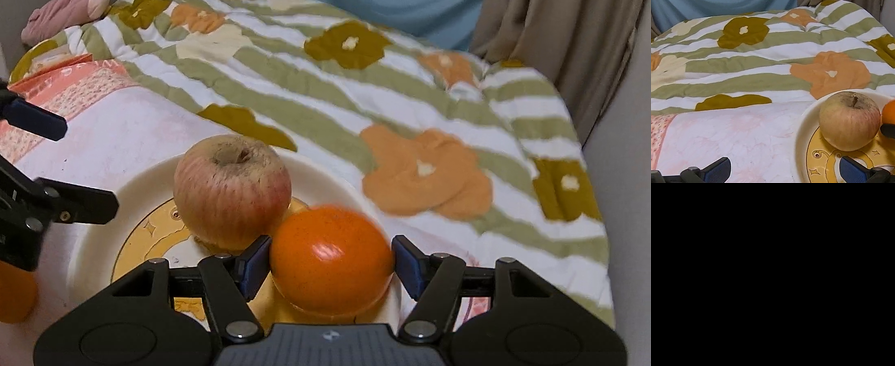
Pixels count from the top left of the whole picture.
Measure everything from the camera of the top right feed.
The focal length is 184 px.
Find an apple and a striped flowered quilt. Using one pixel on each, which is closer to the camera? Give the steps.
Apple: pixel (849, 120), depth ≈ 18.3 cm
Striped flowered quilt: pixel (751, 57), depth ≈ 67.6 cm
Comparison: 18.3 < 67.6
Closer: apple
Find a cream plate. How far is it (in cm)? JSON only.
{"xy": [803, 133], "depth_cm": 22.1}
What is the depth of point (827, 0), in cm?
92.9
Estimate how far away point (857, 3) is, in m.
1.052
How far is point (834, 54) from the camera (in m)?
0.658
